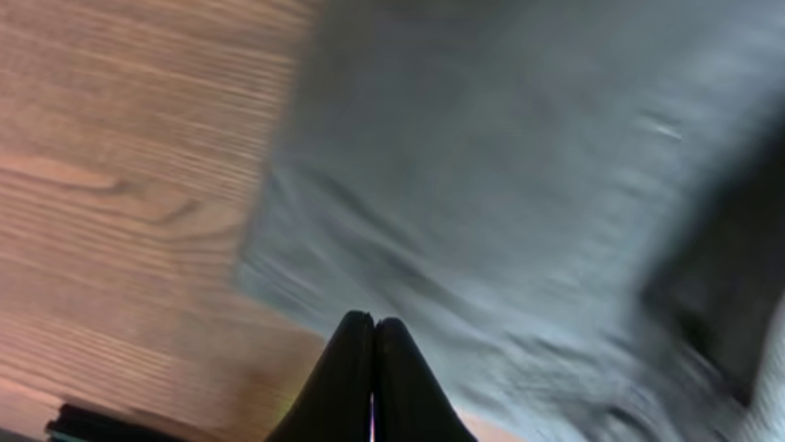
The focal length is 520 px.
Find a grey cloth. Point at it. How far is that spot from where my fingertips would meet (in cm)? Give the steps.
Where the fingertips would meet: pixel (371, 339), depth ≈ 9.5 cm
Grey cloth: pixel (589, 19), depth ≈ 18.2 cm
Ahead = object depth − fingertip depth = 18.2 − 9.5 = 8.7 cm
Right of the fingertips ≈ 7.6 cm
Down from the fingertips ≈ -8.2 cm
Distance = √(ahead² + right² + down²) = √(8.7² + 7.6² + (-8.2)²) = 14.2 cm
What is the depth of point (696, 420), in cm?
24.1
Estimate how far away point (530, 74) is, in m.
0.194
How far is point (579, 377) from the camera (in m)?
0.251
